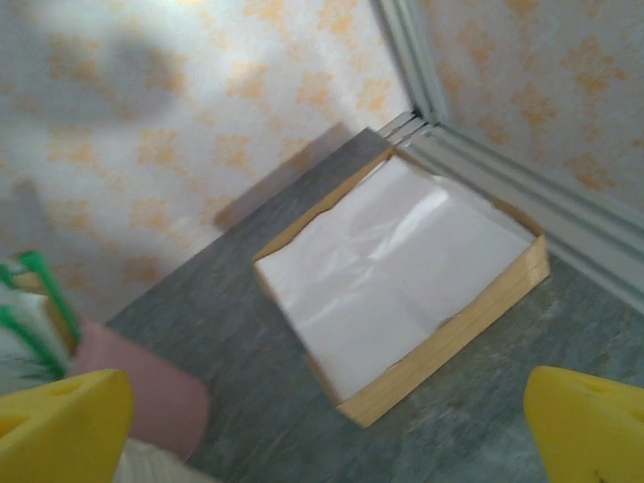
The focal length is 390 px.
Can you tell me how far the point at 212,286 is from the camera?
535 mm

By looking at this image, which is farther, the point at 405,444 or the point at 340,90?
the point at 340,90

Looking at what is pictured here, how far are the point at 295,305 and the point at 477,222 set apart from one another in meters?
0.188

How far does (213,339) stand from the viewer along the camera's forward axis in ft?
1.541

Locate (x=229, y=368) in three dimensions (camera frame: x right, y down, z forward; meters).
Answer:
(-0.106, 0.144, 0.431)

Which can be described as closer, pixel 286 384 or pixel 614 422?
pixel 614 422

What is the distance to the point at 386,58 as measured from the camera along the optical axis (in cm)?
55.8

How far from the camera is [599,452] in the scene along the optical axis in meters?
0.070

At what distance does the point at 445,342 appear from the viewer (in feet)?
1.009

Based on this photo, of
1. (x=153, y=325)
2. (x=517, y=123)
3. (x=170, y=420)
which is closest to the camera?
(x=170, y=420)

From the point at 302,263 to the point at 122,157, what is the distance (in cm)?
27.2

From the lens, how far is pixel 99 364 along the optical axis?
0.316 m

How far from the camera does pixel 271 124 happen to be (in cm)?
54.2

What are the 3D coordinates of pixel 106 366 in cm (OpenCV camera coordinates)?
(-18.1, 10.6, 32.1)

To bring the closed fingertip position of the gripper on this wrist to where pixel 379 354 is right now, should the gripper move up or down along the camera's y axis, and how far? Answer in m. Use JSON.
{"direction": "down", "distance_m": 0.058}

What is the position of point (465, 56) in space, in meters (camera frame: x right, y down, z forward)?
(0.165, -0.215, 0.463)

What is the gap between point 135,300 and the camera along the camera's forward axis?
0.600m

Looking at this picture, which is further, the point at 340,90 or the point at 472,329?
the point at 340,90

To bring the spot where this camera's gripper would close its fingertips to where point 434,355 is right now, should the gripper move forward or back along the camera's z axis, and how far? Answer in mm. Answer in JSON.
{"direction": "forward", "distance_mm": 218}

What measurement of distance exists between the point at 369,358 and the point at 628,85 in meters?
0.295

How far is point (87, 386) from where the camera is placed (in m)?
0.079

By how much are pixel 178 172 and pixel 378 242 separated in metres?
0.301

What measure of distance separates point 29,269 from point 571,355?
405 mm

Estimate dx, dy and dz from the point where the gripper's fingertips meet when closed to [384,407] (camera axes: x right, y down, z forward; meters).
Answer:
(0.047, 0.102, 0.225)

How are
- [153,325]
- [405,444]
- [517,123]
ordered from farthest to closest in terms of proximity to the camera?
[153,325]
[517,123]
[405,444]

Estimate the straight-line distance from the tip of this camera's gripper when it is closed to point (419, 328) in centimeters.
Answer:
23.2

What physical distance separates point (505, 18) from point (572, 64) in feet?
0.260
